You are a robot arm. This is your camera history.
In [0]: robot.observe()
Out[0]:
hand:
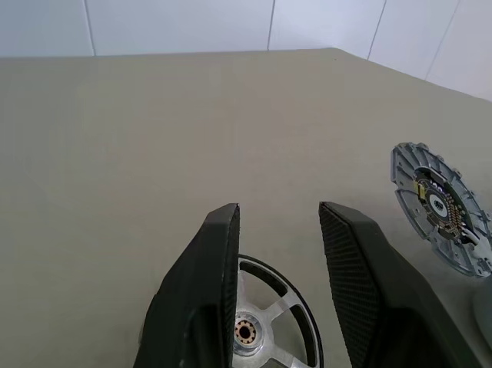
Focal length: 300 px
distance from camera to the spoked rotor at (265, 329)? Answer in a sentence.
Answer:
From where the picture was taken, the spoked rotor at (265, 329) is about 13.0 centimeters away.
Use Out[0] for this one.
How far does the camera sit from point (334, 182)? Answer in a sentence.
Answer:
The estimated depth of point (334, 182) from the camera is 28.3 centimeters.
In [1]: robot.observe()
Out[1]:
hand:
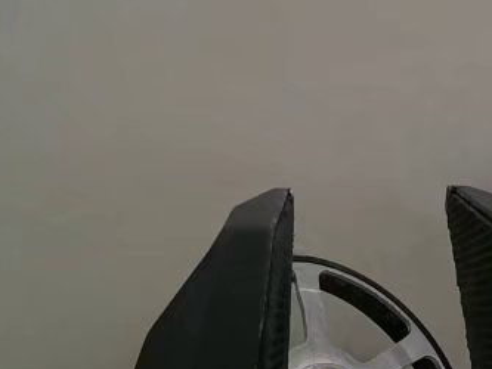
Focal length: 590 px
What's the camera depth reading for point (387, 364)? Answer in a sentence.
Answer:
The depth of point (387, 364) is 13.5 centimeters.
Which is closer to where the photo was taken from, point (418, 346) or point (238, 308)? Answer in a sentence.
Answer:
Between point (238, 308) and point (418, 346), the nearer to the camera turns out to be point (238, 308).
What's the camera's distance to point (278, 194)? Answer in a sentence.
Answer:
From the lens, point (278, 194) is about 9.6 centimeters away.
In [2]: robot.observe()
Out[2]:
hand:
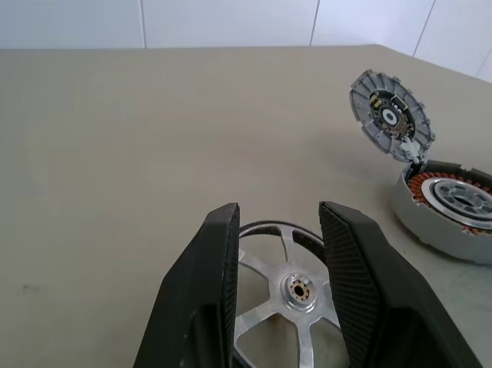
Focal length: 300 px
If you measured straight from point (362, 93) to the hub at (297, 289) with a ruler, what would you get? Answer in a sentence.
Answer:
Measured point to point, point (362, 93) and the hub at (297, 289) are 17.9 centimeters apart.
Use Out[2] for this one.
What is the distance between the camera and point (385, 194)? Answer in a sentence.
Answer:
Point (385, 194) is at a depth of 25.7 centimeters.
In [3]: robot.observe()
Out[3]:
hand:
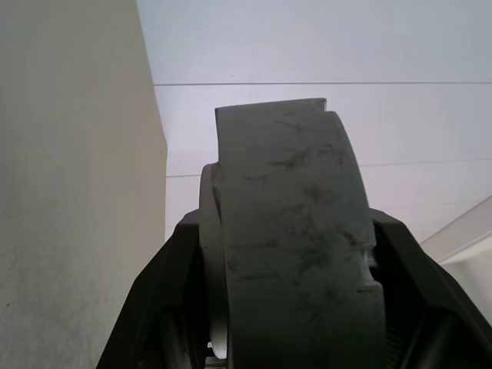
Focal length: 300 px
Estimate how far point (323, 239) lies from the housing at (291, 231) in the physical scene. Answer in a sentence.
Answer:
A string stretched from the housing at (291, 231) to point (323, 239) would measure 0.7 centimeters.
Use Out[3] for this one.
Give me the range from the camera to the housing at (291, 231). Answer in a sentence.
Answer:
The camera is separated from the housing at (291, 231) by 6.4 centimeters.
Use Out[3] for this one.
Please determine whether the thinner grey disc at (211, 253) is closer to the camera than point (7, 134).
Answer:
Yes
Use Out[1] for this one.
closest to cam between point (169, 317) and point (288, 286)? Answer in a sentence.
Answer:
Of the two, point (169, 317) and point (288, 286), the one nearest the camera is point (169, 317).
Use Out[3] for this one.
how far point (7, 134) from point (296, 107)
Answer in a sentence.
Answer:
The direct distance between point (7, 134) and point (296, 107) works out to 17.3 centimeters.
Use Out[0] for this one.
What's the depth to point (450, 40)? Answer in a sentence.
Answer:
Point (450, 40) has a depth from the camera of 84.1 centimeters.
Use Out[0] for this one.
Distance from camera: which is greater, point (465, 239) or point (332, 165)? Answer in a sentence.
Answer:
As for point (465, 239) and point (332, 165), the farther away is point (332, 165).
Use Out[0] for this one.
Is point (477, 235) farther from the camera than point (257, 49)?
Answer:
No
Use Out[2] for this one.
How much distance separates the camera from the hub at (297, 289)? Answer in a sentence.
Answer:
As far as I can tell, the hub at (297, 289) is 13.9 centimeters from the camera.
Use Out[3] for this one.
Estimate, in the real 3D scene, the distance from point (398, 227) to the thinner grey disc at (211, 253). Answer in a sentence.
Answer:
Measured point to point, point (398, 227) and the thinner grey disc at (211, 253) are 4.7 centimeters apart.
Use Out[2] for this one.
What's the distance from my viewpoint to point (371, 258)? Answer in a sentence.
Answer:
The image puts point (371, 258) at a depth of 6.7 centimeters.
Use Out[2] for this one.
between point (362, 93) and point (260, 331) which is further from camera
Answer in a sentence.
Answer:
As for point (362, 93) and point (260, 331), the farther away is point (362, 93).
